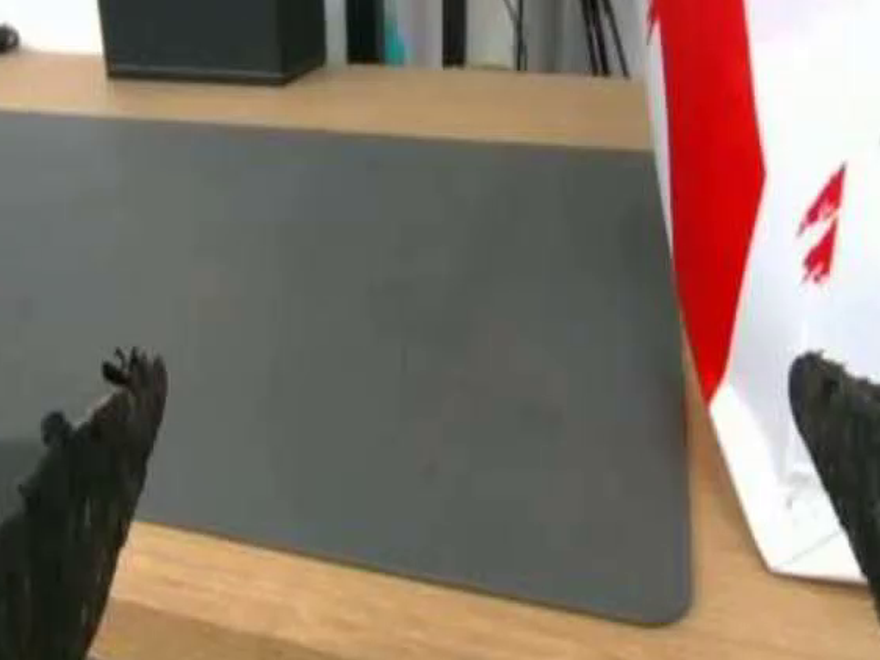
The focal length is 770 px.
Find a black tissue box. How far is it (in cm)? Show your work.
Location: (210, 13)
Endpoints: (100, 16), (322, 11)
Span in pixels = sqrt((322 - 100)^2 + (16 - 11)^2) = 222 px
Physical span: about 22.8 cm
Distance from the camera = focal length * physical span / span in pixels = 770 * 22.8 / 222 = 79.1 cm
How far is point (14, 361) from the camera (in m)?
0.347
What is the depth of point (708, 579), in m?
0.242
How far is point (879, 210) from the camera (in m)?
0.208
